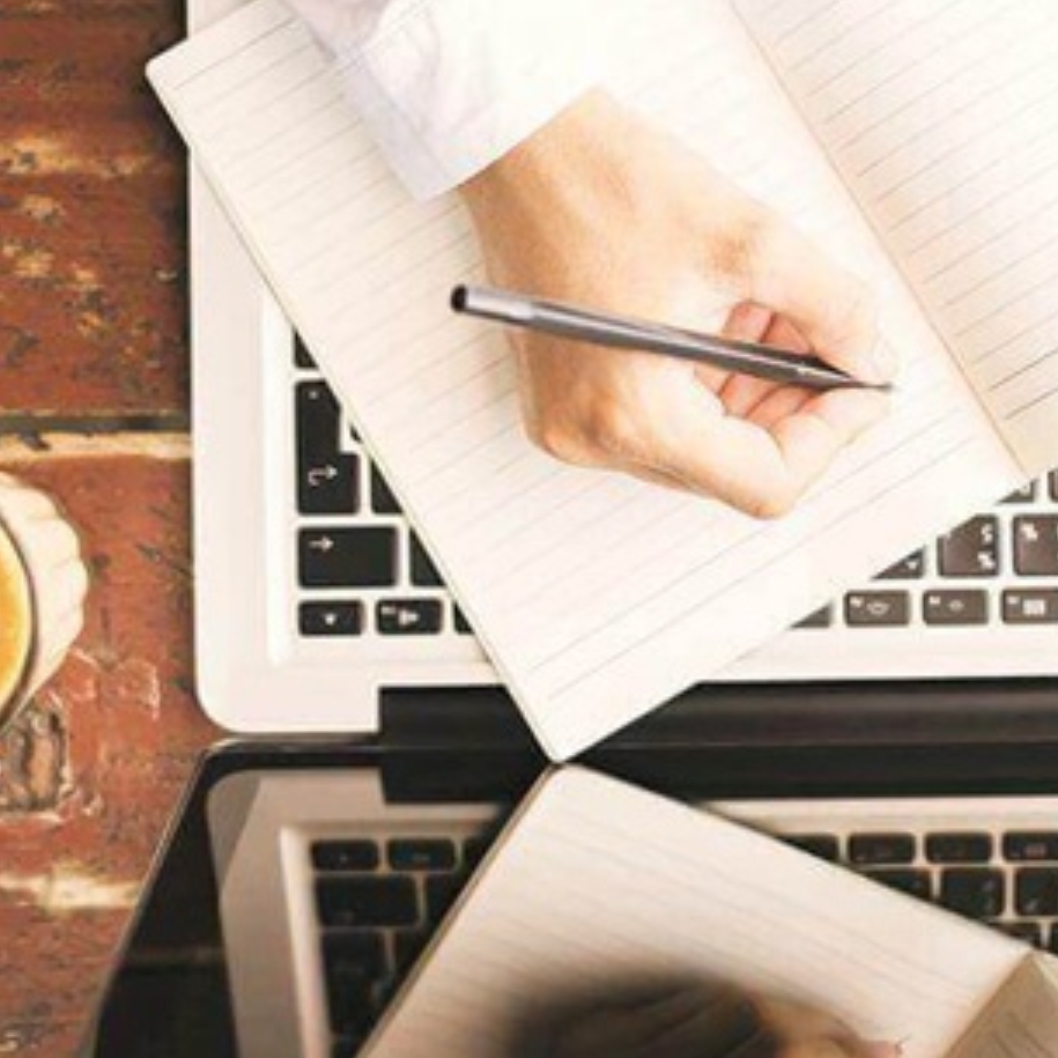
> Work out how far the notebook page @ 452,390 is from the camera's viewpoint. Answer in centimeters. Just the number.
83.1
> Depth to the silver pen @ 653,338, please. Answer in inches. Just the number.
30.3
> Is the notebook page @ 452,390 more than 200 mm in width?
no
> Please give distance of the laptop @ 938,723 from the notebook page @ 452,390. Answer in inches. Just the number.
5.8
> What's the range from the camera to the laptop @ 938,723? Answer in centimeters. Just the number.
82.9
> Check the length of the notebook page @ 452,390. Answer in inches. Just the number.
8.0
